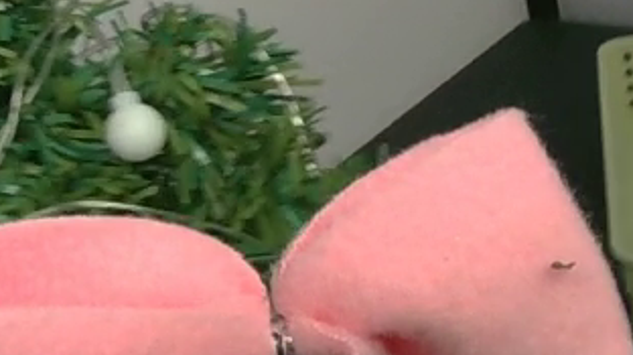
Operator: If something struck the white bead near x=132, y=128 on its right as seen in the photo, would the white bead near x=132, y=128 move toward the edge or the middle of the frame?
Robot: The edge.
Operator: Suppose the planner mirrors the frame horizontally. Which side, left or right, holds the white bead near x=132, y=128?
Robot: Right.
